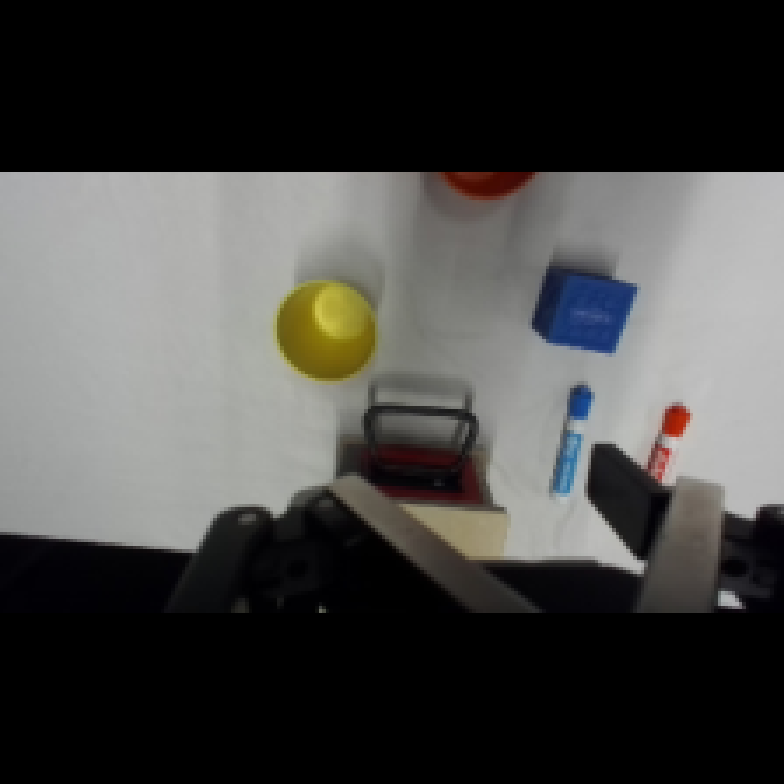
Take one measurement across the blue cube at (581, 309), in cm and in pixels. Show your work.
Actual size ≈ 5.7 cm
Endpoints: (570, 346), (594, 273)
Size in pixels = √((594 - 570)² + (346 - 273)²) = 77 px
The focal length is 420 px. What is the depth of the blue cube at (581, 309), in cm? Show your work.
Distance from the camera = focal length · actual size / size in pixels = 420 · 5.7 / 77 = 31.1 cm
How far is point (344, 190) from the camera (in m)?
0.353
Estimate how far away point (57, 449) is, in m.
0.465
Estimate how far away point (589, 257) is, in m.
0.361
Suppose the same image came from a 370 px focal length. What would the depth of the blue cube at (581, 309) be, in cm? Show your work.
Distance from the camera = focal length · actual size / size in pixels = 370 · 5.7 / 77 = 27.4 cm
